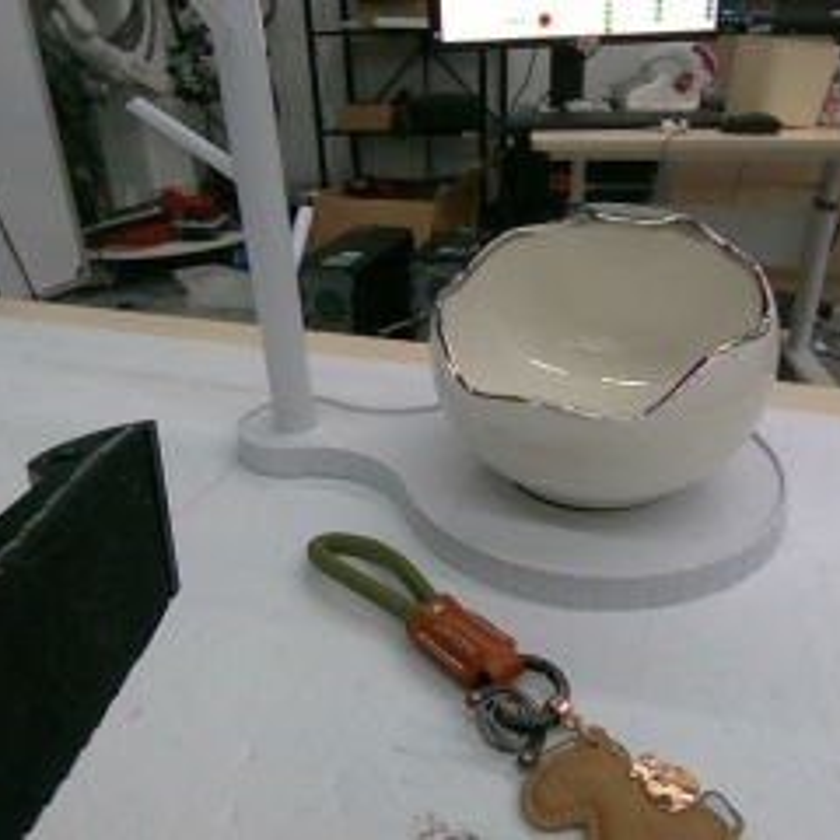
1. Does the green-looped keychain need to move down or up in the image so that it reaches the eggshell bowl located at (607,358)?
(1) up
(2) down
(1)
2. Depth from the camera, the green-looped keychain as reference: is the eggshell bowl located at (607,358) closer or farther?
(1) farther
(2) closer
(1)
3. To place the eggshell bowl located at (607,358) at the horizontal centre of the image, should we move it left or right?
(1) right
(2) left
(2)
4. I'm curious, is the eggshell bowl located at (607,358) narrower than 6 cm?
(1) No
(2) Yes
(1)
